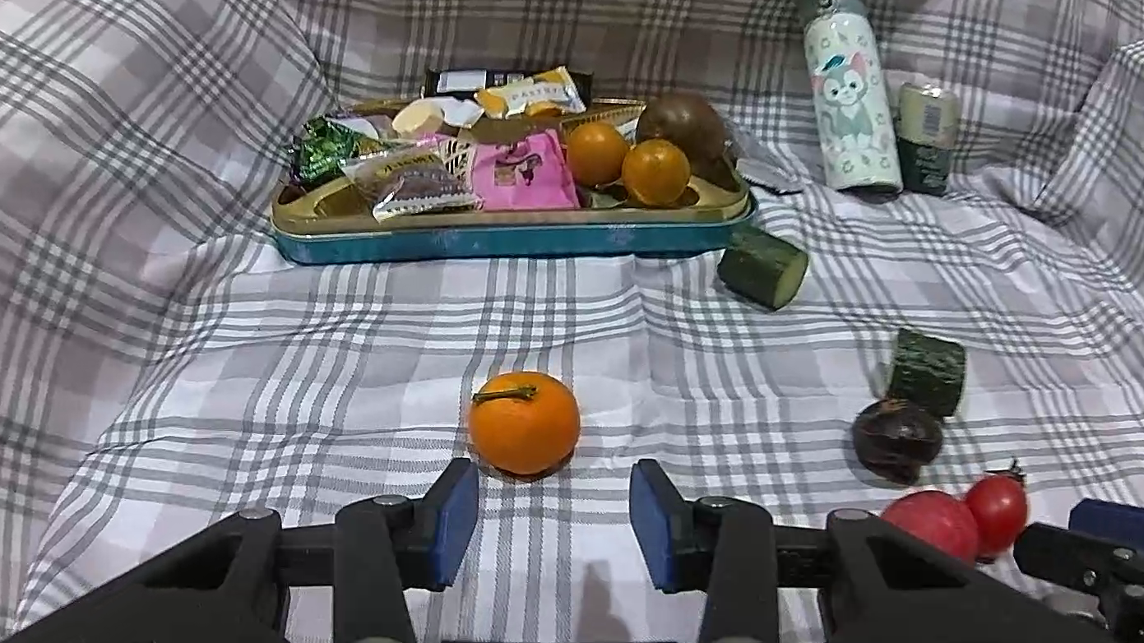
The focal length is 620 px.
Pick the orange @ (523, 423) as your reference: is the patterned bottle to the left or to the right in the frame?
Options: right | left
right
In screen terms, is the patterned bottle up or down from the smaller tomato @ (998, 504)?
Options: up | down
up
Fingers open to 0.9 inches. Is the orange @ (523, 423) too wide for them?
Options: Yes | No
Yes
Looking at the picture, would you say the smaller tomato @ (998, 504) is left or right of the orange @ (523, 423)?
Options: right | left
right
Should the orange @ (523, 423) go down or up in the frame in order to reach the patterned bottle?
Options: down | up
up
